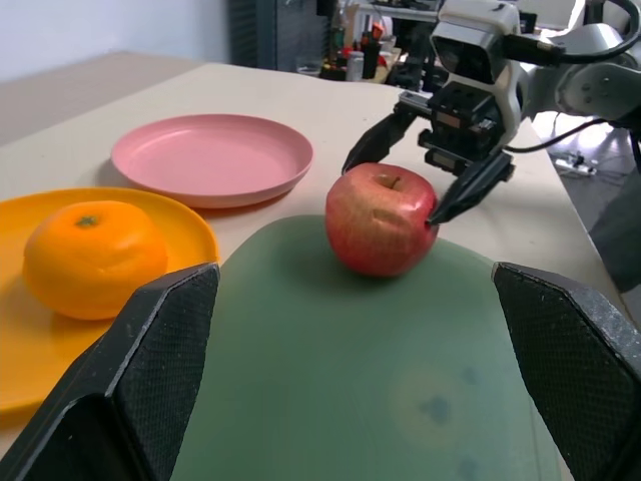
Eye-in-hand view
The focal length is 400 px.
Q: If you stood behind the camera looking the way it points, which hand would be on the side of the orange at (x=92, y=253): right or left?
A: Left
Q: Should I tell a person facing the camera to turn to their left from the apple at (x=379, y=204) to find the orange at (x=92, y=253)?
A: No
